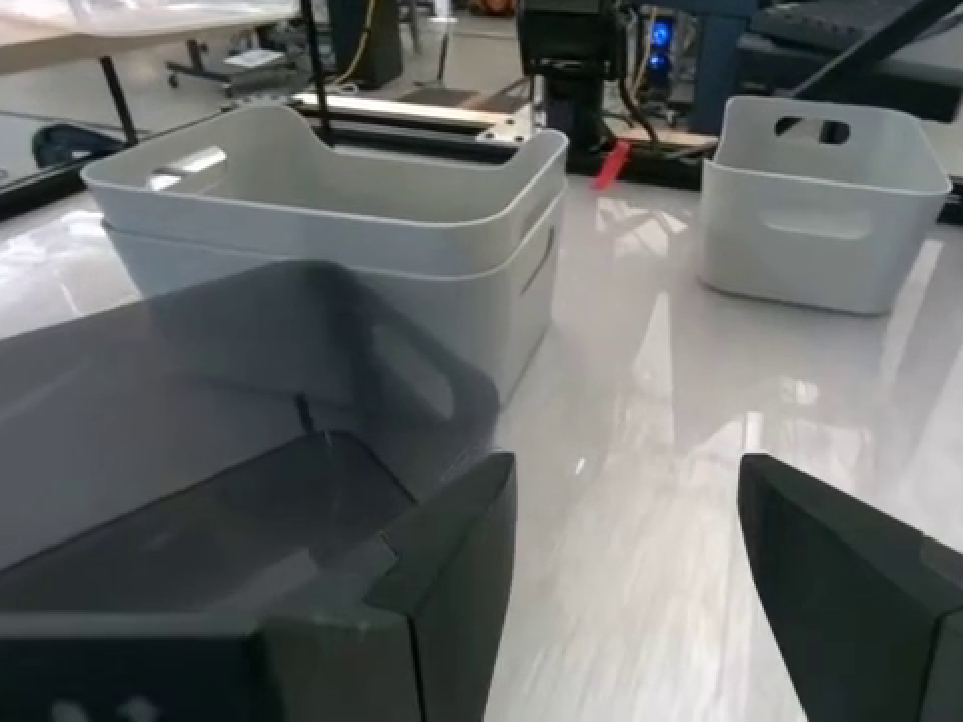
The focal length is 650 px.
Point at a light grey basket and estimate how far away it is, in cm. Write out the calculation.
Pixel: (821, 209)
Edges: (704, 184), (934, 222)
Size in pixels = √((934 − 704)² + (222 − 184)²) = 233 px
Real size ≈ 12.7 cm
Depth = focal length × real size ÷ size in pixels = 650 × 12.7 ÷ 233 = 35.4 cm
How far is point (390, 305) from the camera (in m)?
0.260
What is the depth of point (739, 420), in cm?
31.8
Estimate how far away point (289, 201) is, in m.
0.397
